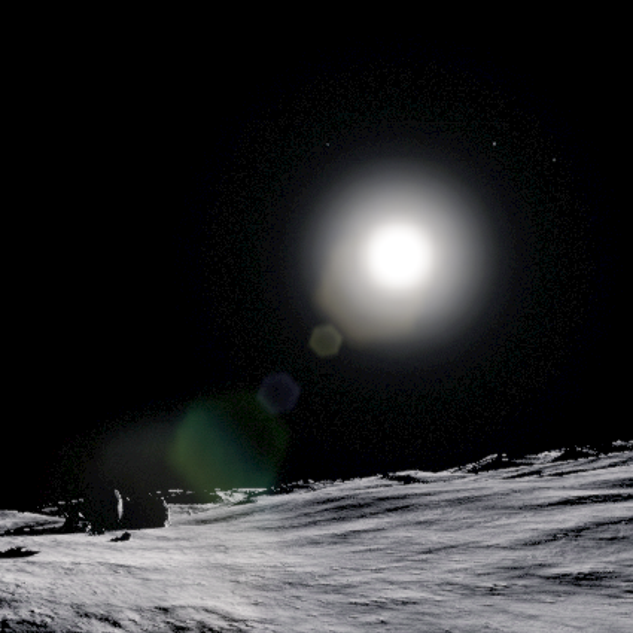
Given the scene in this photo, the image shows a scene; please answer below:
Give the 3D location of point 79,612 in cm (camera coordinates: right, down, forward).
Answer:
(-1334, 1691, 2481)

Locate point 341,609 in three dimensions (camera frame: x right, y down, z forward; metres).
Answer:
(1.48, 17.38, 26.11)

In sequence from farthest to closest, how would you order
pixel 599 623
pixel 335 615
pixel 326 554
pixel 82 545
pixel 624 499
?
1. pixel 624 499
2. pixel 82 545
3. pixel 326 554
4. pixel 335 615
5. pixel 599 623

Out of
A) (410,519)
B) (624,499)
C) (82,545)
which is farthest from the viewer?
(410,519)

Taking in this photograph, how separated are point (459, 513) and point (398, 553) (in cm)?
2827

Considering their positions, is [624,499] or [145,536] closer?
[624,499]

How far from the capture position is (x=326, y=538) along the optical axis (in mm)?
60201

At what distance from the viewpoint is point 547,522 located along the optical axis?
49.0 m

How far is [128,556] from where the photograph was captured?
4662cm

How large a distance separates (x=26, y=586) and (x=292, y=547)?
32151mm

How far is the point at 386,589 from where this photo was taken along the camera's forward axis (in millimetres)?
29929

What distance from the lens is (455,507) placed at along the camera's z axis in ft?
242

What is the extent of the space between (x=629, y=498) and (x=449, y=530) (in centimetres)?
2542

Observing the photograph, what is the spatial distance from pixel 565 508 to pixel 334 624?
4734 centimetres

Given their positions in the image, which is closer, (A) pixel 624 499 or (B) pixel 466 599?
(B) pixel 466 599

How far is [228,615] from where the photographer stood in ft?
83.8

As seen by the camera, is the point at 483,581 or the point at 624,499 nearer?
the point at 483,581

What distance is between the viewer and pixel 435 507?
253 ft

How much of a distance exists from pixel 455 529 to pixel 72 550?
43181mm

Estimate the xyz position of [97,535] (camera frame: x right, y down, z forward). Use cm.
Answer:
(-3283, 3347, 6738)

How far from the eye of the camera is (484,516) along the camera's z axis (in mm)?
61184

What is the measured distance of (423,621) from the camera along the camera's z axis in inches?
910

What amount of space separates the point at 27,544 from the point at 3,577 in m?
26.6
